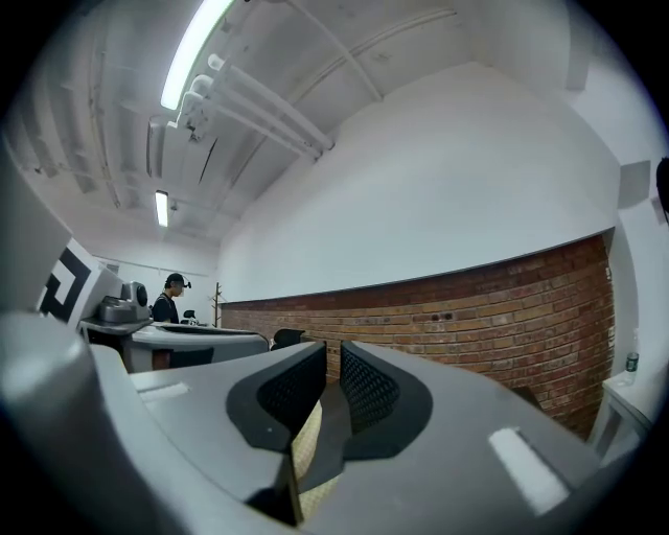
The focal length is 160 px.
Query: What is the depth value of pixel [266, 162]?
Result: Approximately 1.77 m.
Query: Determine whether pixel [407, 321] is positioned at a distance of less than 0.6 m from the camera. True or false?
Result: False.
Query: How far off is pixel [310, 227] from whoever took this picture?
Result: Approximately 1.34 m.
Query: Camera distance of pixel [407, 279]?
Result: Approximately 0.79 m.
